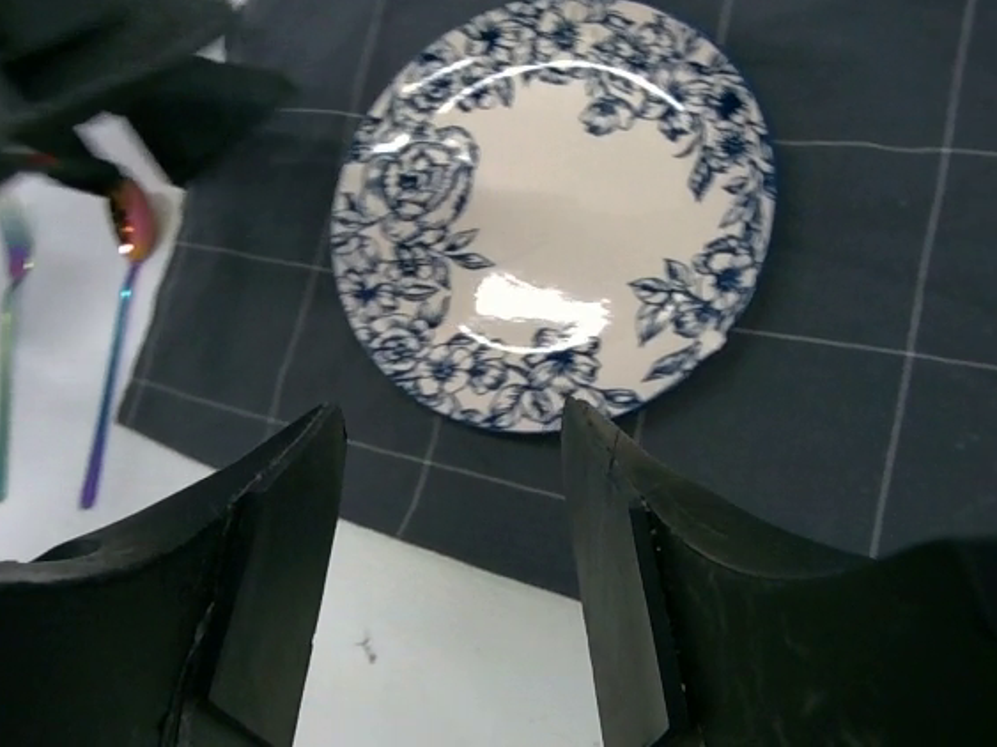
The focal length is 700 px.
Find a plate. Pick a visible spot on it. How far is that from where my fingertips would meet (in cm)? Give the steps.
Where the fingertips would meet: at (451, 418), depth ≈ 14.9 cm
Plate: at (553, 207), depth ≈ 33.9 cm
Ahead = object depth − fingertip depth = 33.9 − 14.9 = 19.0 cm
Right of the fingertips ≈ 4.2 cm
Down from the fingertips ≈ -7.7 cm
Straight-line distance = √(ahead² + right² + down²) = √(19.0² + 4.2² + (-7.7)²) = 20.9 cm
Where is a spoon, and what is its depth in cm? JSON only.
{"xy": [131, 216], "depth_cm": 43.0}
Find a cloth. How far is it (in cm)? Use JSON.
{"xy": [865, 409], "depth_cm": 27.7}
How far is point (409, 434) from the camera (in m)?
0.351
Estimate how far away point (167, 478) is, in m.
0.406
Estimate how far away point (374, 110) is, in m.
0.371
